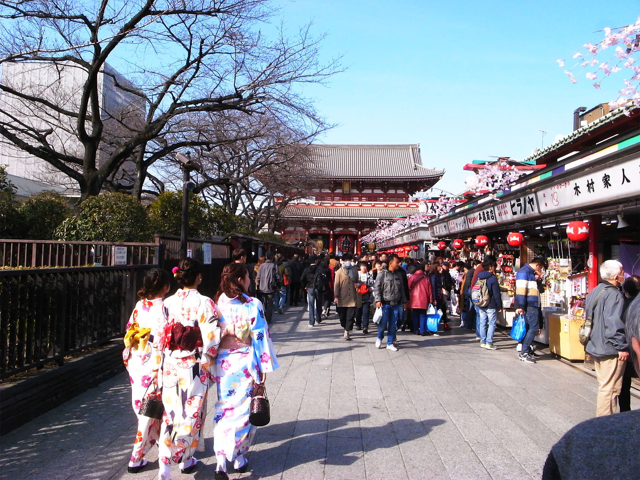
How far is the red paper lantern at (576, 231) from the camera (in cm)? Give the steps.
Edges: (565, 230), (588, 230)
Physical size ~ 32.3 cm
Apparent size = 588 - 565 = 23 px
Focal length ~ 500 px
Depth = focal length * physical size / apparent size = 500 * 32.3 / 23 = 702.2 cm
